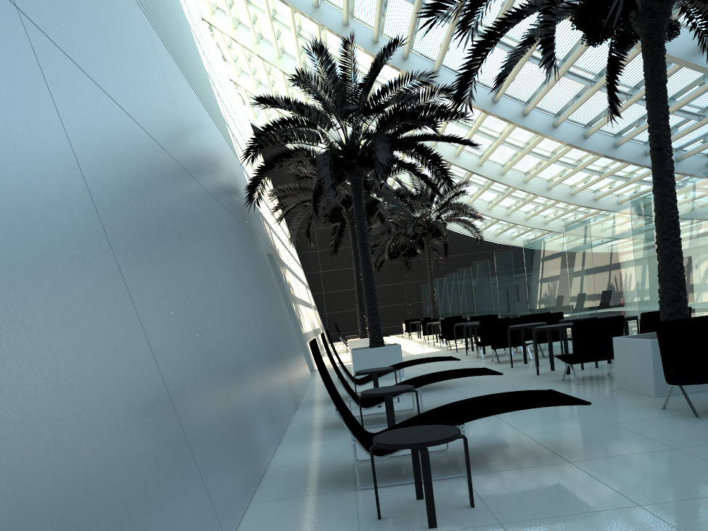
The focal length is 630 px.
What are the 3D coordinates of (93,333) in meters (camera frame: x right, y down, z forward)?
(-1.22, 0.32, 2.96)

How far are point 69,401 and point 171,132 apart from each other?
226 inches

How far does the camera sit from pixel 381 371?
876cm

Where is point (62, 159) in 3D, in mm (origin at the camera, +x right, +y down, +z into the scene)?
(-1550, -546, 3552)

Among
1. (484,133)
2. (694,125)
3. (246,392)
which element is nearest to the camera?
(246,392)

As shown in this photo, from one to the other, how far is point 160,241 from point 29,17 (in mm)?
1636

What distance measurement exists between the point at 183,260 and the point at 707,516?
14.2 ft

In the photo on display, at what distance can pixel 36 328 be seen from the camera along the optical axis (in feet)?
7.98

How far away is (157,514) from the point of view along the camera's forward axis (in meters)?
2.78

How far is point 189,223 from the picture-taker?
6577mm

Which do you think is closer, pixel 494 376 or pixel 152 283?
pixel 152 283

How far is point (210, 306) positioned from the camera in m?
5.95

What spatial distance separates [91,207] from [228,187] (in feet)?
27.0

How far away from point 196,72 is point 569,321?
9.27 m

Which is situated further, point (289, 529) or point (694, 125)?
point (694, 125)

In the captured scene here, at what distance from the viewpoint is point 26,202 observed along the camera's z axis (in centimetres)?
285

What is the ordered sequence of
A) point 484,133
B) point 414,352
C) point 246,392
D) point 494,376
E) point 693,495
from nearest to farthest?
1. point 693,495
2. point 246,392
3. point 494,376
4. point 414,352
5. point 484,133

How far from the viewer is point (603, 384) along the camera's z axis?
831cm

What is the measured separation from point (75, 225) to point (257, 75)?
2939 centimetres

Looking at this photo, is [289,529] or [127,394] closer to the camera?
[127,394]

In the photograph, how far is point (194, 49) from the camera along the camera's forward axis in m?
16.2

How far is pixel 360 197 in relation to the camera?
13316mm

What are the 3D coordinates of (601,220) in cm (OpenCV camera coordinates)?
(465, -83, 1223)
